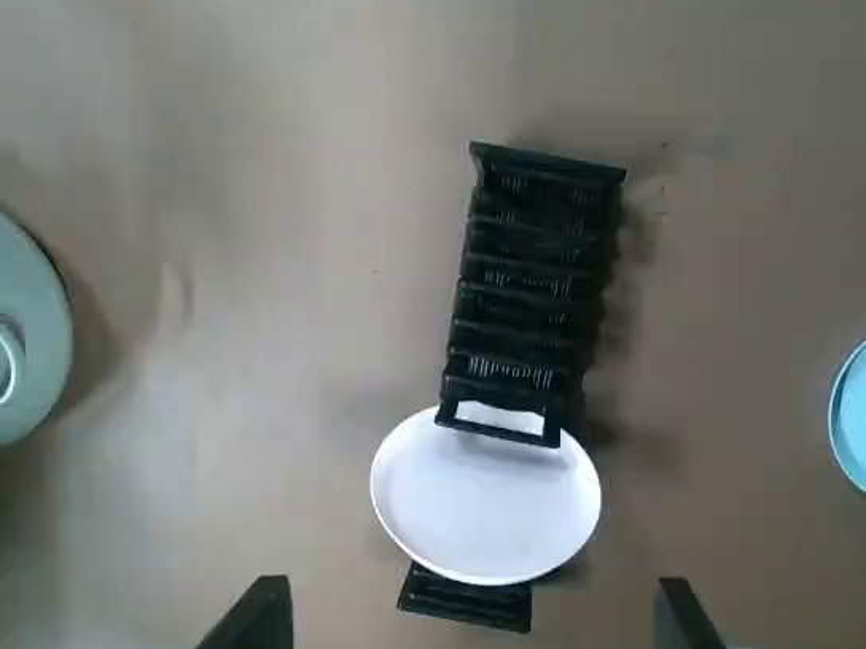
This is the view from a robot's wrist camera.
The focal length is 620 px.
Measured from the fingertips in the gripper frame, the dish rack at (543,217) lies 3.4 centimetres to the right, 13.7 centimetres up and 37.7 centimetres forward.
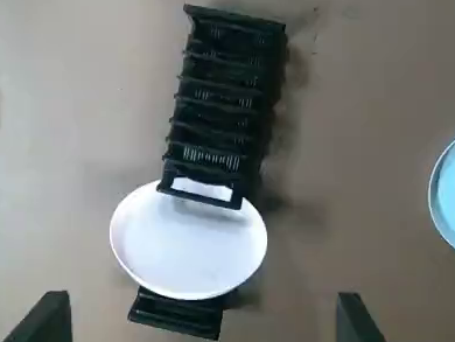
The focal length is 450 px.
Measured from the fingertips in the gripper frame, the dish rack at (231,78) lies 0.7 centimetres to the right, 8.1 centimetres up and 42.3 centimetres forward.
